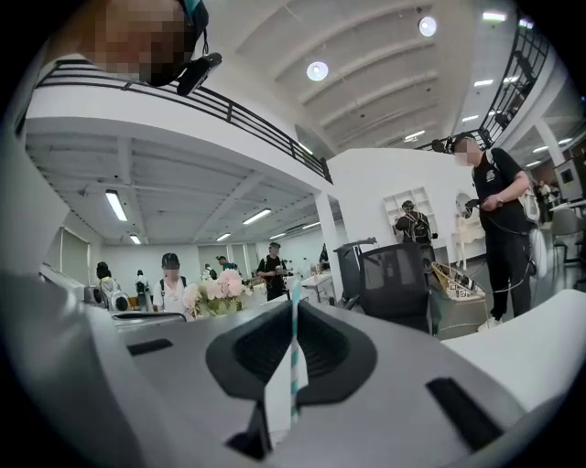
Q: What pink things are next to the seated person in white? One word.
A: Flowers
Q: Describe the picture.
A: A fisheye view from a gripper shows a bright white room with a balcony railing, several people, chairs and pale flowers.
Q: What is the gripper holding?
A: A thin teal-and-white striped object
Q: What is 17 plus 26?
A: 17 plus 26 is 43.
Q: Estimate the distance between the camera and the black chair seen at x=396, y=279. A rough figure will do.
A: The depth is 82 cm.
